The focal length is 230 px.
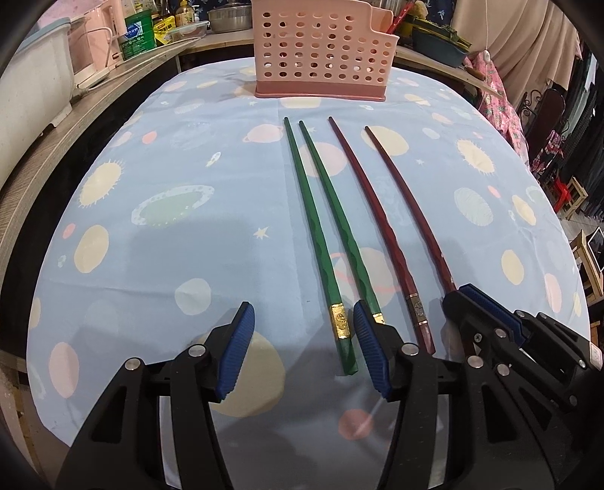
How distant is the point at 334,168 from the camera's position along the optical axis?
185mm

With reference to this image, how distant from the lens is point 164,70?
13.94 inches

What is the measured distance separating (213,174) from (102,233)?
0.114 metres

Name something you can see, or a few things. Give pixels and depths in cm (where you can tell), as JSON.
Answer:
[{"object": "pink perforated utensil basket", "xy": [321, 49], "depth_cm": 20.3}, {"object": "wooden counter", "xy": [45, 150]}, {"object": "tablecloth", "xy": [150, 245], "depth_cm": 14.2}, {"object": "green can", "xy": [139, 34]}]

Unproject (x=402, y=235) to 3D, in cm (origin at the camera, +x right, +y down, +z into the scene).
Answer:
(7.1, -0.6, 15.4)

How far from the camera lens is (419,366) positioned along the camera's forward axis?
64 mm

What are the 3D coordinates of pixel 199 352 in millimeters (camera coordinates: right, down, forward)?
(-38, 40, 73)

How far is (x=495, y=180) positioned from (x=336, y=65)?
0.242 m

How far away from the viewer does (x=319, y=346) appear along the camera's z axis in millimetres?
116

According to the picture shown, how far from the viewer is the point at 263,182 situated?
17.4 cm

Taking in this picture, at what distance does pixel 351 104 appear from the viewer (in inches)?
9.80

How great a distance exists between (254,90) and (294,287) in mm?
288

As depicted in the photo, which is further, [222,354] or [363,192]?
[363,192]

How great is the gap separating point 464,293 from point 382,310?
0.055 meters

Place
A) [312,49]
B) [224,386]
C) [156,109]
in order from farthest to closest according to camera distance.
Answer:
[156,109]
[312,49]
[224,386]

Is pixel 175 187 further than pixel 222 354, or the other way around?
pixel 175 187

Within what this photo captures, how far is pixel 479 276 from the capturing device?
139mm

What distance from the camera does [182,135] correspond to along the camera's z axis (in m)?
0.211
